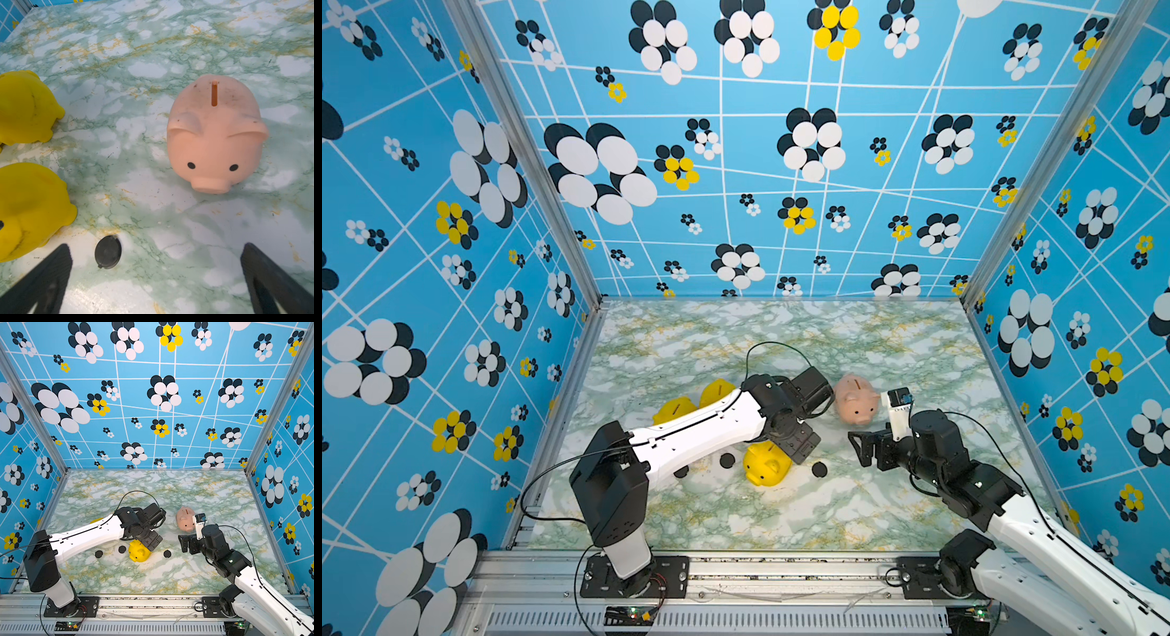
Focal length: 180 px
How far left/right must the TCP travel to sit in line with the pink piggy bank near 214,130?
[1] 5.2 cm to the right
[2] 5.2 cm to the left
1
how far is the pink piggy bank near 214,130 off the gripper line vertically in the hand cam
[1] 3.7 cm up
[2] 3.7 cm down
1
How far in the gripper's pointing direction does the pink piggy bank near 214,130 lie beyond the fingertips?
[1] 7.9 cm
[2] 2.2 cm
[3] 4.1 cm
1
